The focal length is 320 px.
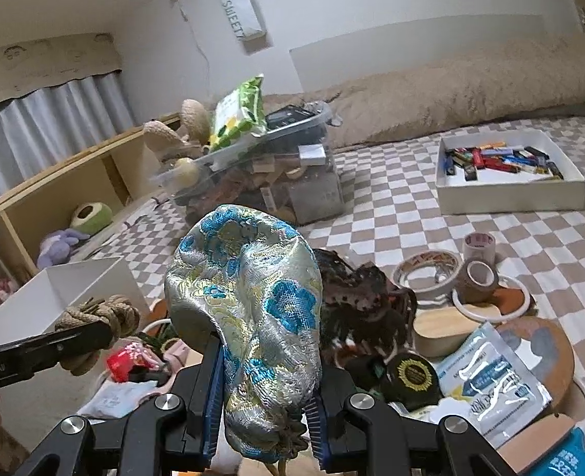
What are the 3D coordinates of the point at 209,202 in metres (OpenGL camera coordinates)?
(-0.163, 0.072, -0.611)

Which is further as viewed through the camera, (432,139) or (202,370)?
(432,139)

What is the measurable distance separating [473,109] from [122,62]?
1624mm

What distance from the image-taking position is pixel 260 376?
3.49 inches

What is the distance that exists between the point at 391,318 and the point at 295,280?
19.5cm

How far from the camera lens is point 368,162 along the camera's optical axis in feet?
2.69

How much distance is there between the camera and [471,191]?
1.430ft

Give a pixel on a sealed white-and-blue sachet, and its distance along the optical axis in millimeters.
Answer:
[489,383], 187 millimeters

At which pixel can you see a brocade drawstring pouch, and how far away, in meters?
(248, 303), 0.110 meters

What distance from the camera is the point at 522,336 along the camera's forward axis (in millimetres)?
201

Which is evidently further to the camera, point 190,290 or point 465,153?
point 465,153

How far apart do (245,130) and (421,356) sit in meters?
0.44

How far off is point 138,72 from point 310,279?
5.610 ft

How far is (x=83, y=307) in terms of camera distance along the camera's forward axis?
18.7 centimetres

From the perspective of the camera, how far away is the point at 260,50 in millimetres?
1194

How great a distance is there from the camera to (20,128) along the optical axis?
84.0 cm

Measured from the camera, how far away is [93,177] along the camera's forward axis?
1.13 m

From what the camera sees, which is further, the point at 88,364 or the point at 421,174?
the point at 421,174

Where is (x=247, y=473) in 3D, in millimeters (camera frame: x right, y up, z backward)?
(-26, -150, -160)
